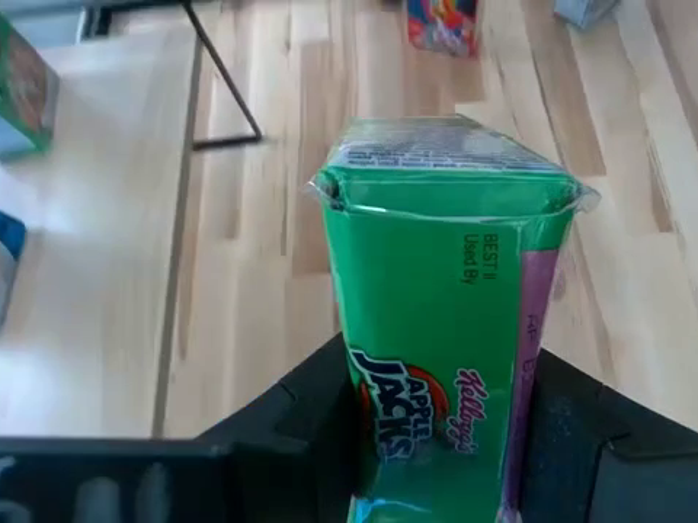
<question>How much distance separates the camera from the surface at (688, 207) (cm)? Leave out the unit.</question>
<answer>40.0</answer>
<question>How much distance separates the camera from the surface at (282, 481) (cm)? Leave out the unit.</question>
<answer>4.7</answer>
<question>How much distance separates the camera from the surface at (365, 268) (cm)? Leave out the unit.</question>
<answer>6.9</answer>
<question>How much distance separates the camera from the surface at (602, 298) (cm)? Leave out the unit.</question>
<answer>38.6</answer>
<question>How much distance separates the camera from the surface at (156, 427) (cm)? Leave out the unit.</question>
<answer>26.7</answer>
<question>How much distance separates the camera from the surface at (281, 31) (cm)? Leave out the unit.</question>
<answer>56.5</answer>
